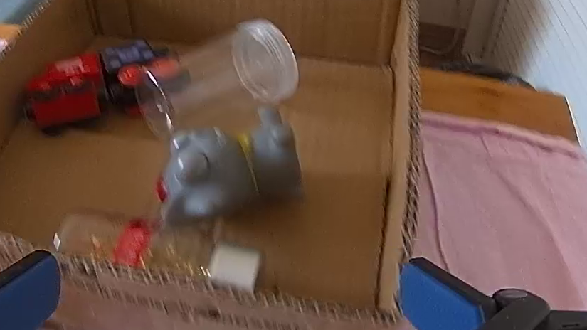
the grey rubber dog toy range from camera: 0.25 metres
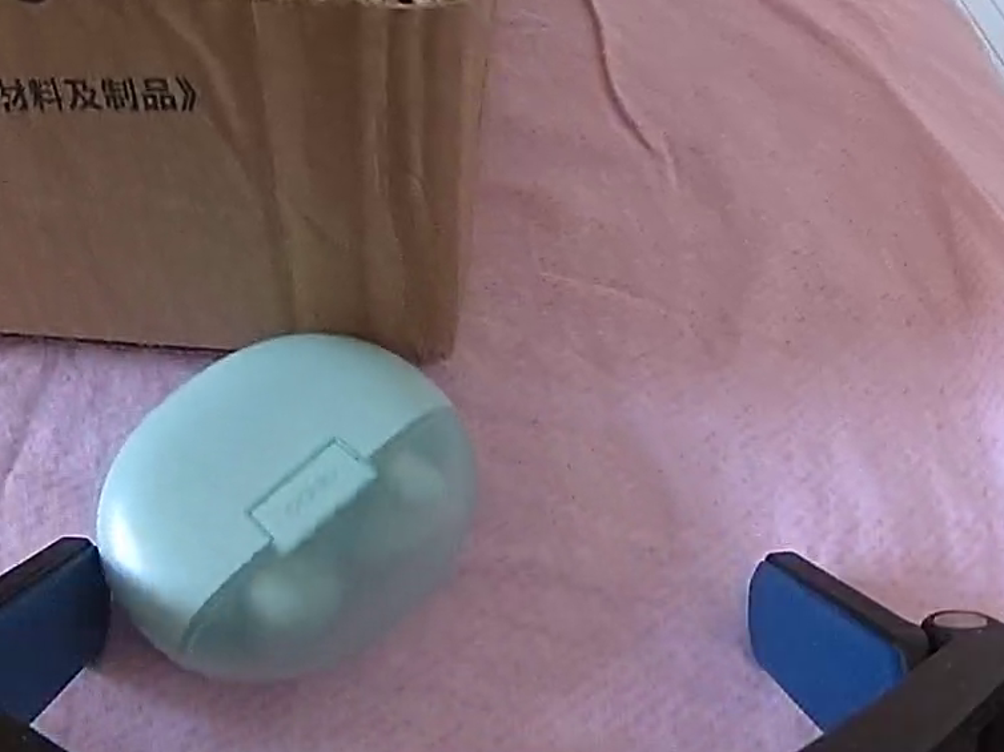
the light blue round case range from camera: 0.13 metres
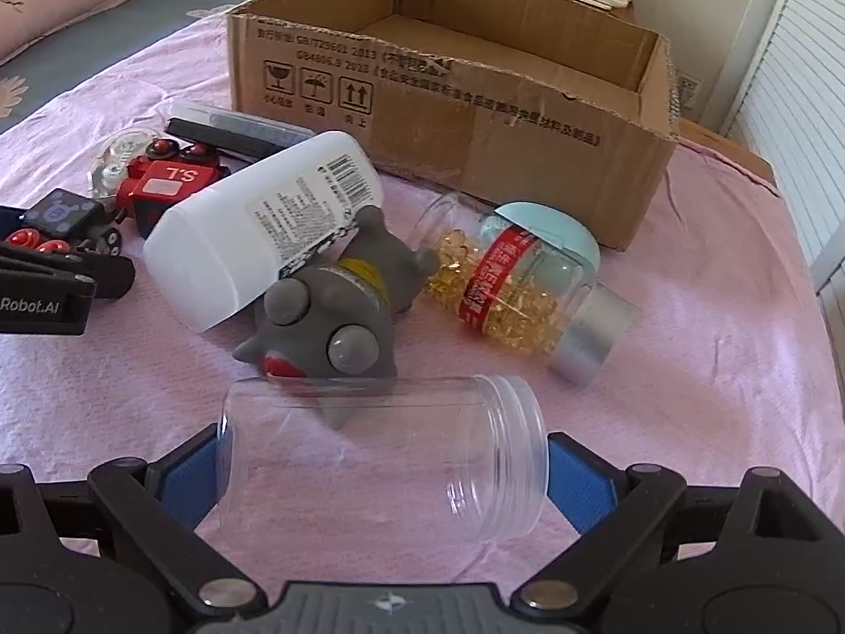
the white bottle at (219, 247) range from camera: 0.17 metres
